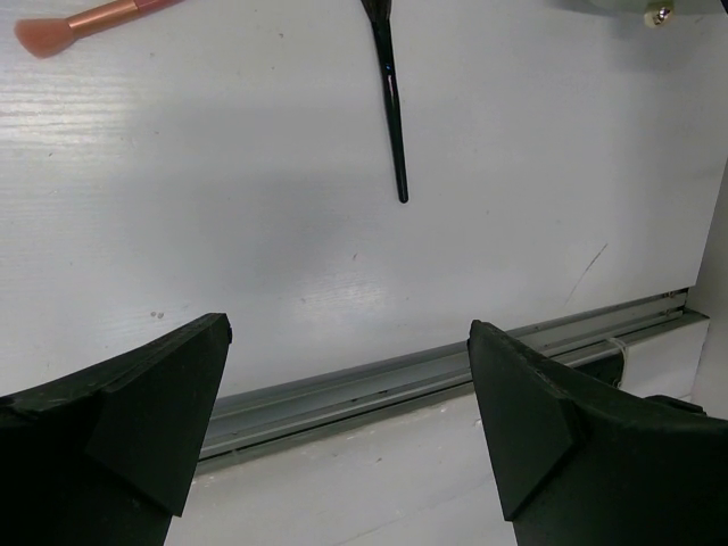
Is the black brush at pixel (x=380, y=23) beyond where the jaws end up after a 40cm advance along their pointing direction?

No

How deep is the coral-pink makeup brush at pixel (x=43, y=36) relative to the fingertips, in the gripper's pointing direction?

I'd say 18.7cm.

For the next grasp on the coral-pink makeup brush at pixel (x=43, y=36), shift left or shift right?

Pretty sure it's left.

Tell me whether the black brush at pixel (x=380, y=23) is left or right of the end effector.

The answer is right.

